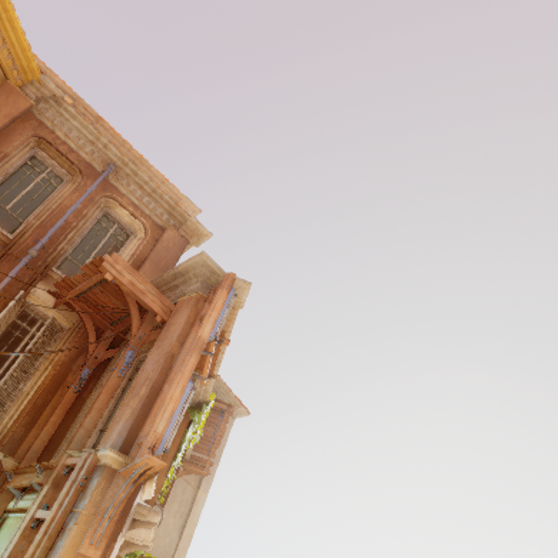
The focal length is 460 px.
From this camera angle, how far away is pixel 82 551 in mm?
6059

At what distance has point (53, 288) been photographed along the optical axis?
11095mm

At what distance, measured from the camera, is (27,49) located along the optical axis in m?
12.0

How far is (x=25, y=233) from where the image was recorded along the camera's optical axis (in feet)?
36.9

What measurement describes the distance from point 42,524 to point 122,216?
8.87 metres

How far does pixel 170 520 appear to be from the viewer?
1721 cm

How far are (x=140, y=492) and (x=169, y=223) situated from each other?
8688 mm

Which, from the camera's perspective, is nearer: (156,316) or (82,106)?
(156,316)

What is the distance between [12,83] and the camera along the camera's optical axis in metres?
12.2

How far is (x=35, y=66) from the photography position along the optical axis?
40.1 feet

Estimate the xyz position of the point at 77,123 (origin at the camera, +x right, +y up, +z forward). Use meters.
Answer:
(-5.71, 4.24, 13.08)

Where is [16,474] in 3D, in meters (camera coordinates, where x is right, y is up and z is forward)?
(-5.03, -3.72, 8.23)

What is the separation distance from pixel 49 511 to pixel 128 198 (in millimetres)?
9341

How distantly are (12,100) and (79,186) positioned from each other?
2.52m

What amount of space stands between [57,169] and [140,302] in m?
5.53

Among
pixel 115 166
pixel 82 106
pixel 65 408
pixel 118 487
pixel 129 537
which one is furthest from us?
pixel 82 106

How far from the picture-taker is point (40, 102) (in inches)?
500

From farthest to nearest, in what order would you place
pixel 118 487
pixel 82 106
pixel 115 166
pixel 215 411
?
1. pixel 215 411
2. pixel 82 106
3. pixel 115 166
4. pixel 118 487

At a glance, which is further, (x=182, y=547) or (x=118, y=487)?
(x=182, y=547)

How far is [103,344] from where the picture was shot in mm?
10844

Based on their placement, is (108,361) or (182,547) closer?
(108,361)

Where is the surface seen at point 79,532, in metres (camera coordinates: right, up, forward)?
(-2.91, -3.67, 6.19)

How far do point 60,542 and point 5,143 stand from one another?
382 inches
